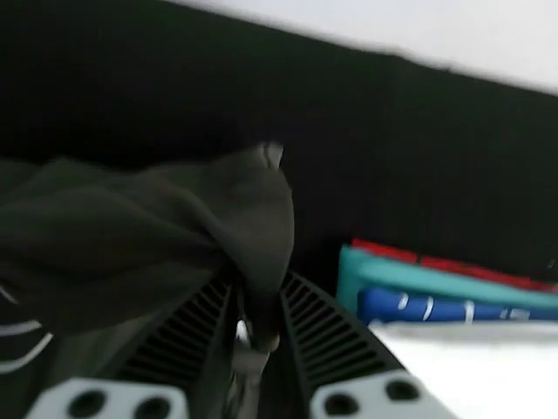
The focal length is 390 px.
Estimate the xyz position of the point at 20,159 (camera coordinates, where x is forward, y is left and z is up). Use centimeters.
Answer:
(26.3, 16.8, 2.9)

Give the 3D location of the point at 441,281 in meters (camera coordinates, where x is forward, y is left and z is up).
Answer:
(0.225, -0.094, -0.044)

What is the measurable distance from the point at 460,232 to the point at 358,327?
212mm

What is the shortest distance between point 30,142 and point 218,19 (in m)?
0.161

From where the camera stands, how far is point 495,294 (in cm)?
22.2

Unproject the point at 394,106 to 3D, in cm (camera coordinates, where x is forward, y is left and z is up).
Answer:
(29.9, -9.0, 7.4)

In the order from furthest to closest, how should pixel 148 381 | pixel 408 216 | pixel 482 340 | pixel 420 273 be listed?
pixel 408 216, pixel 420 273, pixel 482 340, pixel 148 381

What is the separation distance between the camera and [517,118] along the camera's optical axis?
1.004 feet

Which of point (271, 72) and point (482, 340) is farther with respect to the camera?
point (271, 72)

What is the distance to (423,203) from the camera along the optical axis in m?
0.281

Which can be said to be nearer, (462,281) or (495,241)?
(462,281)

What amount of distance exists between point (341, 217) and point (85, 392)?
0.216 metres

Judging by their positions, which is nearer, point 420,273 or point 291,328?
point 291,328

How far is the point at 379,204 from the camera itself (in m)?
0.278

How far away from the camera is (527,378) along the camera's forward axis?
0.179 m

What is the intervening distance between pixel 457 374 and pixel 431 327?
0.99 inches

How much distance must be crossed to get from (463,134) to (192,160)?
201mm

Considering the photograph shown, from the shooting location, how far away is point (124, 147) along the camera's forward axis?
10.66 inches

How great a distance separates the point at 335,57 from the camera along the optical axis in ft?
0.999

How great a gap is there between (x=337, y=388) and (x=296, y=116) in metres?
0.234

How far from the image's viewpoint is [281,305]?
111mm

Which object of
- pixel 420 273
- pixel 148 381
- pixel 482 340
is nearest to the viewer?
pixel 148 381

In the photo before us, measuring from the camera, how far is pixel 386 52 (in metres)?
0.310
